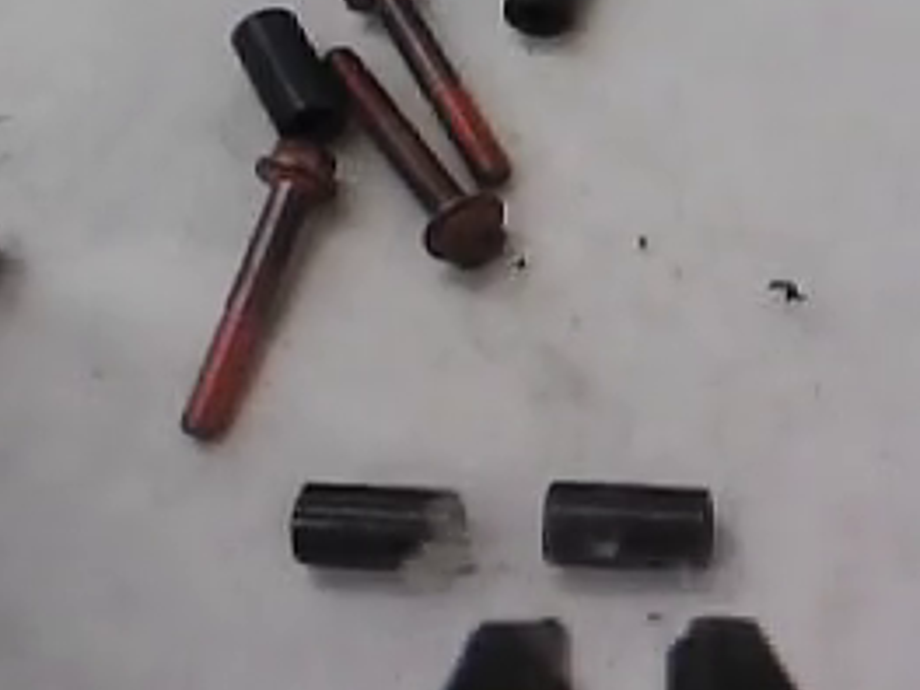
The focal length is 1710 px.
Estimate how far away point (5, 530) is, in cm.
39.3
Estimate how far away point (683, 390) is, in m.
0.39
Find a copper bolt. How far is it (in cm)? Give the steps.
Location: (299, 169)
Edge pixels: (186, 430), (311, 145)
Span in the image = √((311 - 186)² + (430 - 145)²) = 311 px
True span ≈ 7.4 cm
Depth = focal length · true span / span in the image = 1710 · 7.4 / 311 = 40.7 cm
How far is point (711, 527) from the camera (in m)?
0.36
